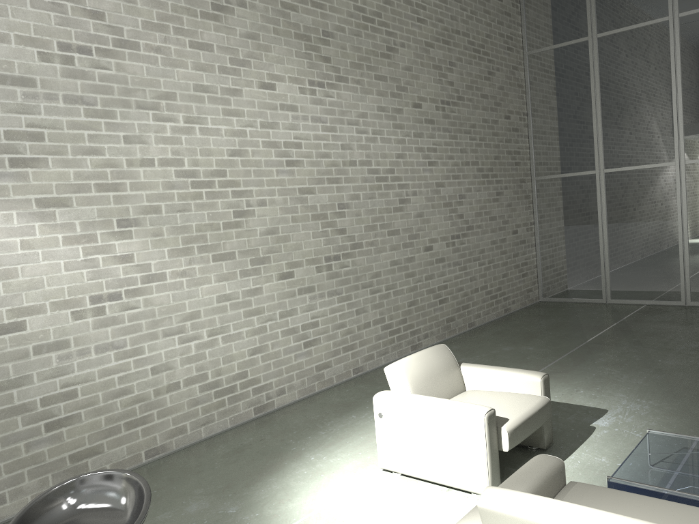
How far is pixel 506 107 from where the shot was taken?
9.16 metres

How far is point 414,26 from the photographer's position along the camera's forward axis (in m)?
7.33

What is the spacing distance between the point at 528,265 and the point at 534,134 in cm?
210

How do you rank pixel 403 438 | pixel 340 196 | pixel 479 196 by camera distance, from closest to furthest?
pixel 403 438, pixel 340 196, pixel 479 196

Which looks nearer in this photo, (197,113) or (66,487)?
(66,487)

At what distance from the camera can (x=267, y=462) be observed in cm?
437

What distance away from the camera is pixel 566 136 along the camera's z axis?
30.7ft

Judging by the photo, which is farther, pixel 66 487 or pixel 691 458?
pixel 691 458

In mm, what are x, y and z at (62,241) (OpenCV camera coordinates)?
(-1951, -137, 4114)

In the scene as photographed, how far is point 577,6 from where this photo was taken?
9.03m

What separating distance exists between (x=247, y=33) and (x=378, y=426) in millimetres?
3576

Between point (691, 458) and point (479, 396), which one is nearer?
point (691, 458)

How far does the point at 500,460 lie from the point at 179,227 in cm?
296

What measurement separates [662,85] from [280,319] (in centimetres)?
645

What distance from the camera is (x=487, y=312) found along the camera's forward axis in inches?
340

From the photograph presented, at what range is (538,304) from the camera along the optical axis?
31.8 ft

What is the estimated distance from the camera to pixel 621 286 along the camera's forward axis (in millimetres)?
9101

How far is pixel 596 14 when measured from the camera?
8.86 metres

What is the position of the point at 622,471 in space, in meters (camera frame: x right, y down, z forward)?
(1.44, 1.11, 3.20)

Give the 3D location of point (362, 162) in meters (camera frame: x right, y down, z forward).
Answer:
(0.14, -1.08, 6.55)

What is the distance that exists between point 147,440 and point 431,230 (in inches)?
169

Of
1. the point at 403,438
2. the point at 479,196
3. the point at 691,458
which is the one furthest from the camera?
the point at 479,196

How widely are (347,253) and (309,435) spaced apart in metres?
2.14
